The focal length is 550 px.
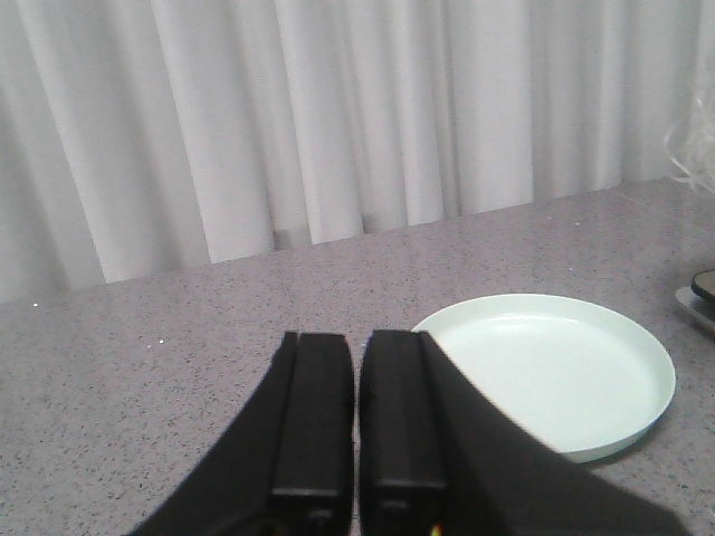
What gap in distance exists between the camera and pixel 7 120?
0.64 m

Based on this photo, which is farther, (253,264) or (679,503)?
(253,264)

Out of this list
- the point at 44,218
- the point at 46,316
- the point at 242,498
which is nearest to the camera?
the point at 242,498

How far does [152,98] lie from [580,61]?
0.53 meters

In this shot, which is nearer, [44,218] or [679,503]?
[679,503]

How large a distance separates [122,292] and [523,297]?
459mm

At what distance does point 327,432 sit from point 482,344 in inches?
14.86

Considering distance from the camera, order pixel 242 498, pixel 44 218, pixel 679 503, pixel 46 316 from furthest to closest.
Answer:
pixel 44 218, pixel 46 316, pixel 679 503, pixel 242 498

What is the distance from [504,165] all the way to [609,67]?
0.17 m

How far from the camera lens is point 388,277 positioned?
1.920ft

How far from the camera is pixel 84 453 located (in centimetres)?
39.3

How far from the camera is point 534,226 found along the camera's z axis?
0.66 metres

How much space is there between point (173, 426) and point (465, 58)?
20.96 inches

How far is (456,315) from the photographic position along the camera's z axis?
465mm

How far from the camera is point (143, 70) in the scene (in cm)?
63.8

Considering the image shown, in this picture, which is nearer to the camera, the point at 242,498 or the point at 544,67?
the point at 242,498

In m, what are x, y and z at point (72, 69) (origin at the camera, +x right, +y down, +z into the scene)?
(-0.313, -0.190, 0.605)

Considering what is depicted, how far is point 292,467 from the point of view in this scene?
0.242ft

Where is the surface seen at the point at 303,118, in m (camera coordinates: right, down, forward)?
(-0.066, -0.148, 0.654)

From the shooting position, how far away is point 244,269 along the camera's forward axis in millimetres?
664

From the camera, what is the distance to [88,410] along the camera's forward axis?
441mm

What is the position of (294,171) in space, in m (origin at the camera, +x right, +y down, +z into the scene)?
(-0.083, -0.093, 0.709)

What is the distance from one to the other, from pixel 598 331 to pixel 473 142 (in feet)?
1.18
